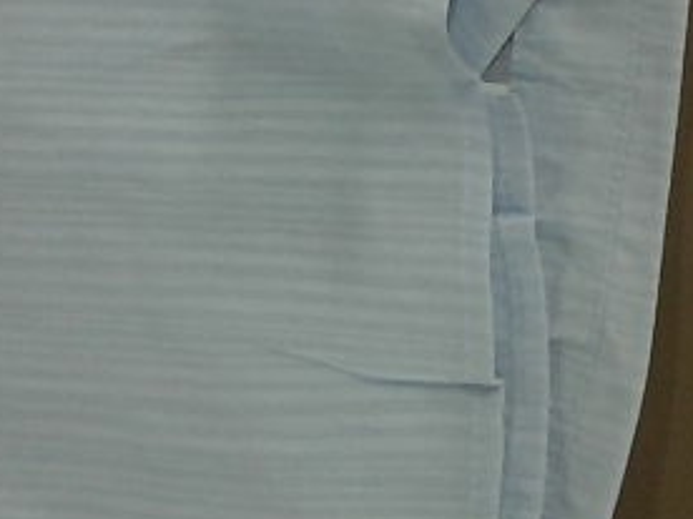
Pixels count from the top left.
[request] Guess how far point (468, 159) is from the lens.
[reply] 273 millimeters or so.
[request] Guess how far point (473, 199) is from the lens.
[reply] 273 millimeters or so.
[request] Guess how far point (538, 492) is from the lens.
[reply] 272 millimeters or so.
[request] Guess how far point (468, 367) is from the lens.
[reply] 276 millimeters or so.
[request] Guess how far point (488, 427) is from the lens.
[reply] 275 millimeters or so.
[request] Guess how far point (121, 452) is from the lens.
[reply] 309 millimeters or so.
